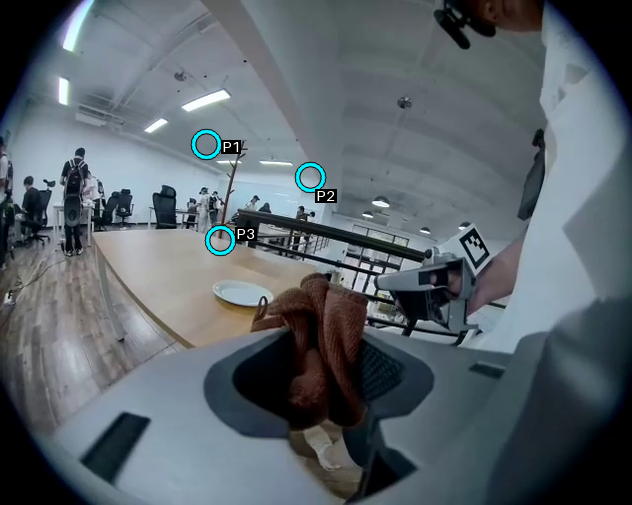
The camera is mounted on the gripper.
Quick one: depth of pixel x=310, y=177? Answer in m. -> About 4.80m.
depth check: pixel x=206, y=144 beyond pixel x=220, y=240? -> yes
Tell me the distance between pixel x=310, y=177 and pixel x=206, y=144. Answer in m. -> My estimate is 3.80m.
